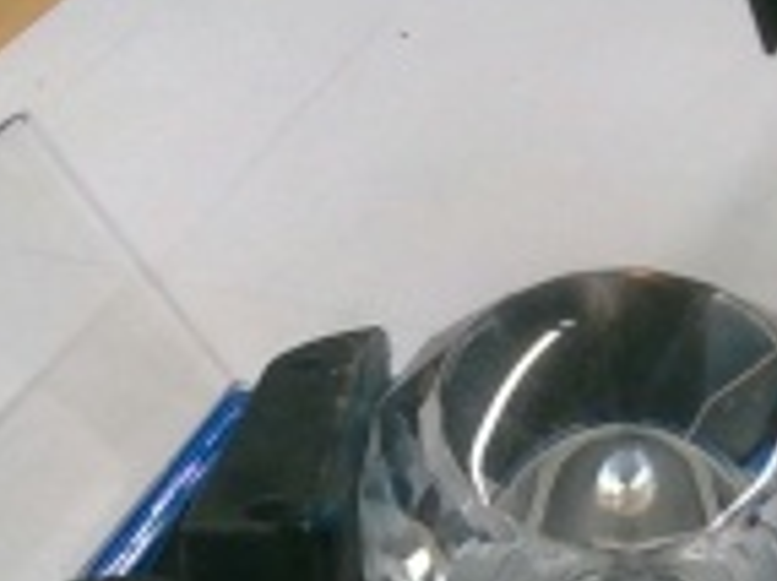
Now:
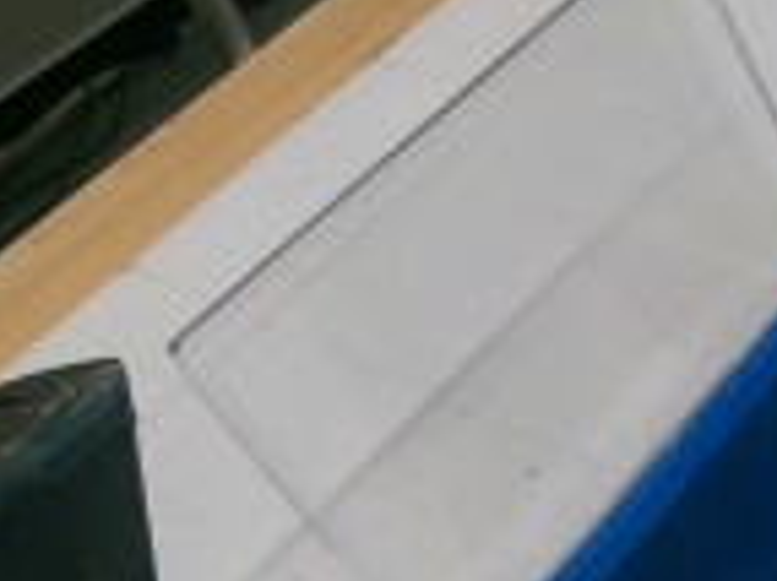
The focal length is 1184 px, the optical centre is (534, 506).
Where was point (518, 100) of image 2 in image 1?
out of view
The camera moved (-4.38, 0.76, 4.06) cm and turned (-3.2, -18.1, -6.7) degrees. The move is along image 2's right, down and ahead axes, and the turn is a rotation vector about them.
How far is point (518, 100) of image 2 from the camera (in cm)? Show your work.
Same point in image 1: out of view, so can't triangulate
Depth ≈ 22.6 cm
